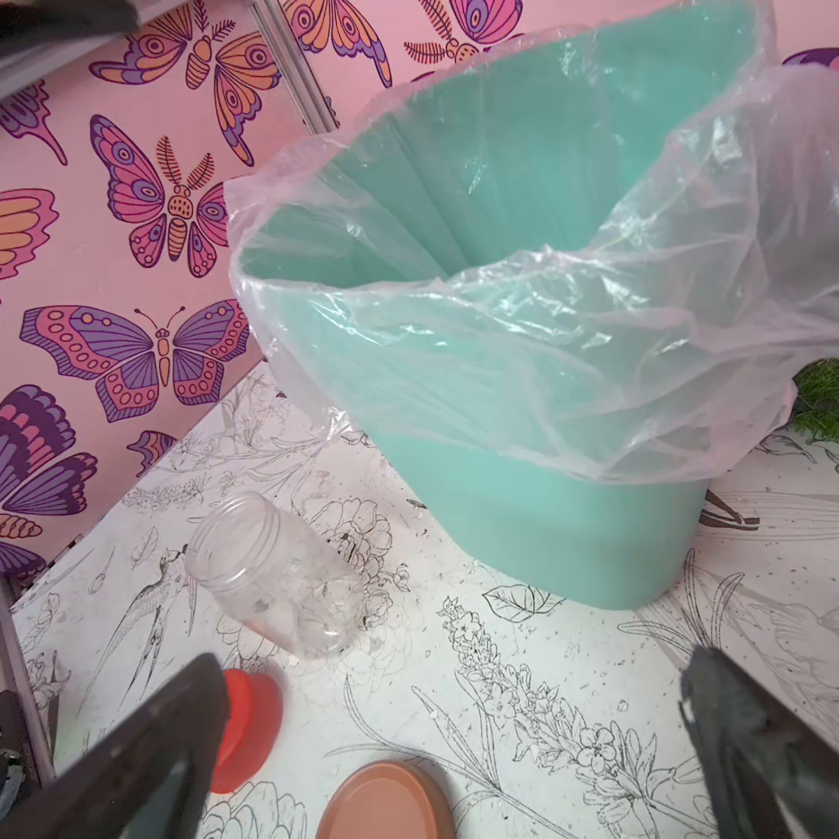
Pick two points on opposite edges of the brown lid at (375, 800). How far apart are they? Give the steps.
Physical size: about 7.0 cm
Edges: (331, 800), (446, 800)
Apparent size = 446 - 331 = 115 px
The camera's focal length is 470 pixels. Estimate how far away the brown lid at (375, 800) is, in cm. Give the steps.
Depth = focal length * physical size / apparent size = 470 * 7.0 / 115 = 28.6 cm
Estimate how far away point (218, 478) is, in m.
0.57
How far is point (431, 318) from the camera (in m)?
0.14
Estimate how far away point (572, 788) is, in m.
0.26
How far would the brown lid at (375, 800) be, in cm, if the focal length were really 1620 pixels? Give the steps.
Depth = focal length * physical size / apparent size = 1620 * 7.0 / 115 = 98.6 cm
